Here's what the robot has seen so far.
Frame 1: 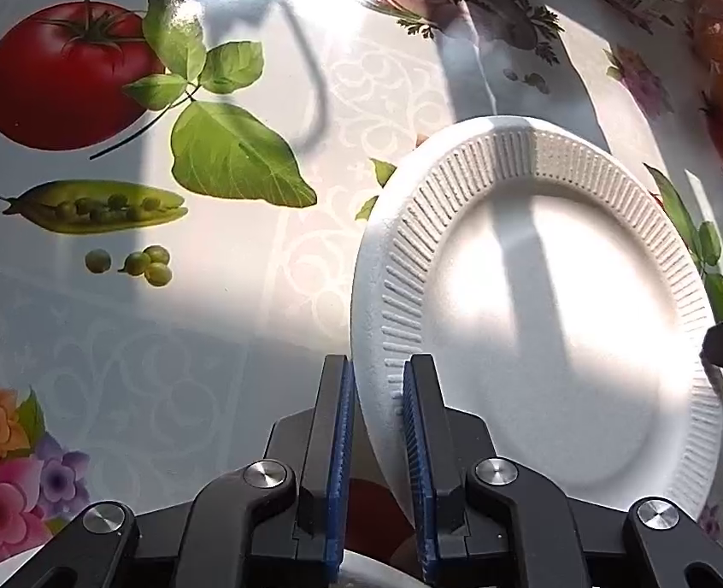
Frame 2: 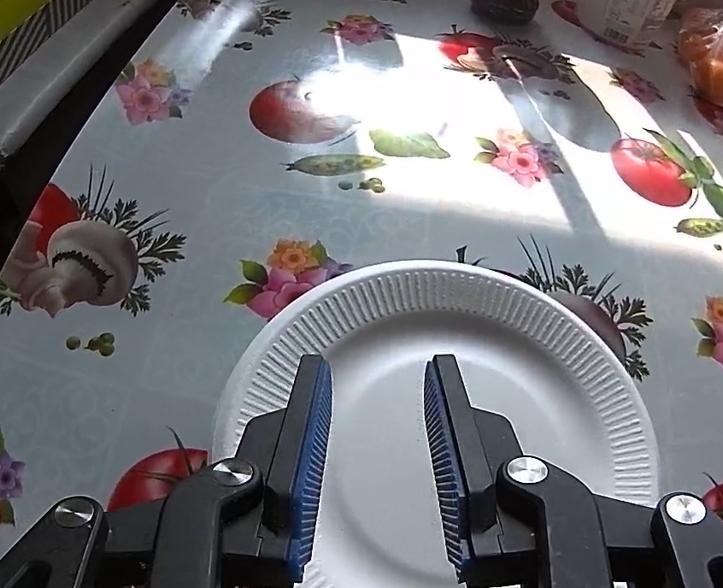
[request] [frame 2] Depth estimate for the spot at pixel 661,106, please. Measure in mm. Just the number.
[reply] 378
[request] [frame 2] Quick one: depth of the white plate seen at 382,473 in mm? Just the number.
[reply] 200
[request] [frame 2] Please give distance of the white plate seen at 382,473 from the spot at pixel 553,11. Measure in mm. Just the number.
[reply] 486
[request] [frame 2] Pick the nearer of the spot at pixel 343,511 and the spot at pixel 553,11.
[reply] spot at pixel 343,511
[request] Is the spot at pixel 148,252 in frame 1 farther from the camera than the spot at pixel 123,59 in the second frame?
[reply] nope
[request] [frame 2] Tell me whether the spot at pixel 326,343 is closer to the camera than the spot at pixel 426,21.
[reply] yep
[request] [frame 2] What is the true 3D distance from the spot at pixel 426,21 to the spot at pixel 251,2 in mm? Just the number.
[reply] 154
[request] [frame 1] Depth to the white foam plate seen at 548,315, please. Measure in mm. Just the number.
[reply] 171
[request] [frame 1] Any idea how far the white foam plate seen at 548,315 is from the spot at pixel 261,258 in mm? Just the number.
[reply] 97
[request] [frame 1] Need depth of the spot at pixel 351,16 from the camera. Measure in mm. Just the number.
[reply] 197
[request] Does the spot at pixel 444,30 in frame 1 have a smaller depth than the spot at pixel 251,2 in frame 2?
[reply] yep
